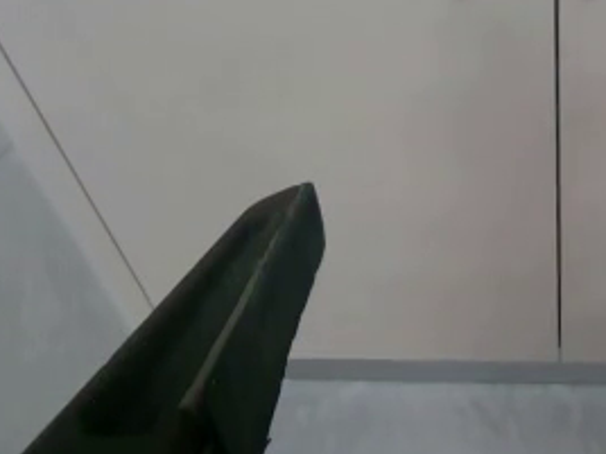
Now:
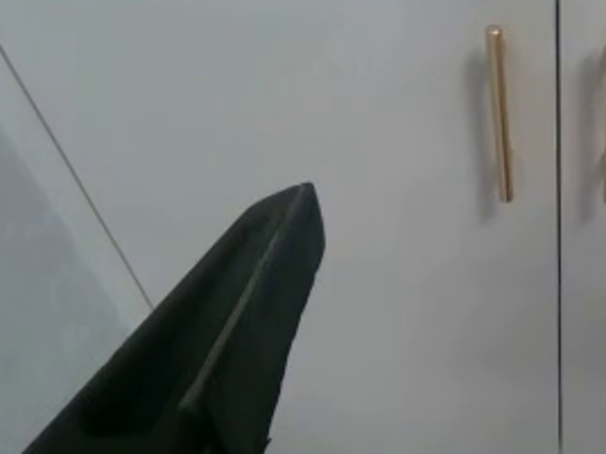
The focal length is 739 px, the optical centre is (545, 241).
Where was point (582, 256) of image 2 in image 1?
[585, 46]
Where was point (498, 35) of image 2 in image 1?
out of view
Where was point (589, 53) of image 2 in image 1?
out of view
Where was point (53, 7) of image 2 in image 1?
out of view
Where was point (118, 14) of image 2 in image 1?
out of view
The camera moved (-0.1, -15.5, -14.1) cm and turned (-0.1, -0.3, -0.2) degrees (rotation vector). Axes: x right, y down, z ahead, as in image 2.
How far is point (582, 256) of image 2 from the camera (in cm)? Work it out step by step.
Same point in image 1: (585, 46)
Lens distortion: small
Without the rotation = (585, 46) rotated by (0.1, 0.3, 0.2) degrees = (590, 45)
Shift in y = 45 − 256 = -211 px
Pixels from centre = 45 − 241 = -196 px
Depth = (focal length × move down − pixels from centre × move ahead) / shift = (739 × (-15.5) − (-196) × (-14.1)) / (-211) = (-11454.5 − 2763.6) / (-211) = -14218.1 / (-211) = 67.4 cm
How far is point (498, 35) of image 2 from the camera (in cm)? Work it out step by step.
Same point in image 1: out of view, so can't triangulate
Depth ≈ 48.5 cm
